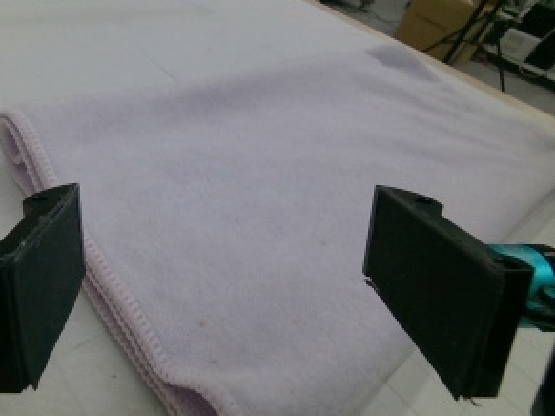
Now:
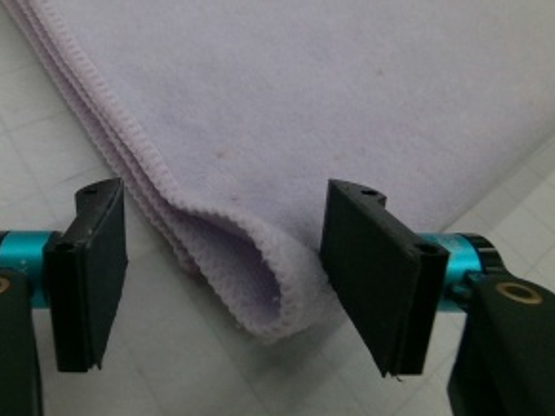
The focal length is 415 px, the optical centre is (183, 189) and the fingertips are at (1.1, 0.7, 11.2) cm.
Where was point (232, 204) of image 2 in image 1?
[212, 366]
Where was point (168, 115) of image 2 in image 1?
[160, 291]
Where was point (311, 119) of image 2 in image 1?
[272, 288]
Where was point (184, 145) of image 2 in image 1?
[172, 317]
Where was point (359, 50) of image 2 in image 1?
[306, 225]
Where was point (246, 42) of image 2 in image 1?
[221, 219]
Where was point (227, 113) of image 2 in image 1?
[206, 287]
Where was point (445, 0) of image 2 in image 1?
[373, 174]
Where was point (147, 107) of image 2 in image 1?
[143, 286]
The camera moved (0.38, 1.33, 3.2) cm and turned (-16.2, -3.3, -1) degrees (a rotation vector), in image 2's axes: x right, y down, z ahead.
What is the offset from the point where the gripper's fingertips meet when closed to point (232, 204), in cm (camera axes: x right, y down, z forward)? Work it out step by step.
In image 1: (212, 366)
Lens distortion: small
Without the rotation = (212, 366) rotated by (16.2, 3.3, 1) degrees = (231, 240)
Disparity in y = 240 − 204 = 36 px
Pixels from centre = 240 − 189 = 51 px
Depth = (focal length × move down − pixels from centre × move ahead) ÷ disparity = (415 × 1.33 − 51 × 3.2) ÷ 36 = (551.95 − 163.2) ÷ 36 = 388.75 ÷ 36 = 10.8 cm
Right of the camera = (x − centre x) × depth ÷ focal length = (232 − 183) × 10.8 ÷ 415 = 1.3 cm
Down from the camera = (y − centre y) × depth ÷ focal length = (204 − 189) × 10.8 ÷ 415 = 0.4 cm
From the fingertips = (right, down, depth) − fingertips = (1.3, 0.4, 10.8) − (1.1, 0.7, 11.2) = (0.2, -0.3, -0.4) cm
Between the fingers? yes
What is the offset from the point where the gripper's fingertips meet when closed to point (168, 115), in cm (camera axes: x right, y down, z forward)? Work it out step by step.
In image 1: (160, 291)
Lens distortion: small
Without the rotation = (160, 291) rotated by (16.2, 3.3, 1) degrees = (184, 171)
Disparity in y = 171 − 115 = 56 px
Pixels from centre = 171 − 189 = -18 px
Depth = (focal length × move down − pixels from centre × move ahead) ÷ disparity = (415 × 1.33 − (-18) × 3.2) ÷ 56 = (551.95 − (-57.6)) ÷ 56 = 609.55 ÷ 56 = 10.9 cm
Right of the camera = (x − centre x) × depth ÷ focal length = (168 − 183) × 10.9 ÷ 415 = -0.4 cm
Down from the camera = (y − centre y) × depth ÷ focal length = (115 − 189) × 10.9 ÷ 415 = -1.9 cm
From the fingertips = (right, down, depth) − fingertips = (-0.4, -1.9, 10.9) − (1.1, 0.7, 11.2) = (-1.5, -2.6, -0.3) cm
Between the fingers? no
